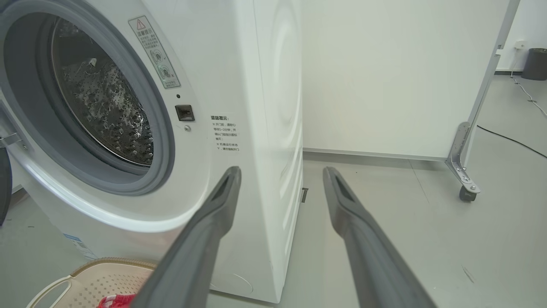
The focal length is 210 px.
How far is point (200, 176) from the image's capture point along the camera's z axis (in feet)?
1.060

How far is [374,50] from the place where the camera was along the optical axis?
69.6cm

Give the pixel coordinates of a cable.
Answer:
[508, 136]

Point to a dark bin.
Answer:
(536,63)

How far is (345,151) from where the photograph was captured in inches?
36.69

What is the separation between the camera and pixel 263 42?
25.5 cm

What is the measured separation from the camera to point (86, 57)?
0.486 meters

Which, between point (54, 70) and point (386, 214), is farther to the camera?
point (386, 214)

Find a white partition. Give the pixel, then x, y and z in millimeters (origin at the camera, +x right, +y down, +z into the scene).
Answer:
(384, 63), at (380, -312, 712)

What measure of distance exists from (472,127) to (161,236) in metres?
1.048

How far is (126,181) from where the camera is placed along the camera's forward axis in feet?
1.266

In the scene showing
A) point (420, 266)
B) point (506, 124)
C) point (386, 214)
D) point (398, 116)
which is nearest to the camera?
point (420, 266)

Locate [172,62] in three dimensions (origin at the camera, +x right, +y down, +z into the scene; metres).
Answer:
(-0.116, -0.106, 0.237)

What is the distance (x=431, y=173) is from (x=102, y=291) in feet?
3.853

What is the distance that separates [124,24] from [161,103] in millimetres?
93

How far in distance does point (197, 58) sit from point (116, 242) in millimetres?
483

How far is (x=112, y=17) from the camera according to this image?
223 mm

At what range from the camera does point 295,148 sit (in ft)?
1.797

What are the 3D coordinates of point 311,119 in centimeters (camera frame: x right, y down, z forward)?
(16.1, -14.9, 88.6)

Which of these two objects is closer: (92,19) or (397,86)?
(92,19)
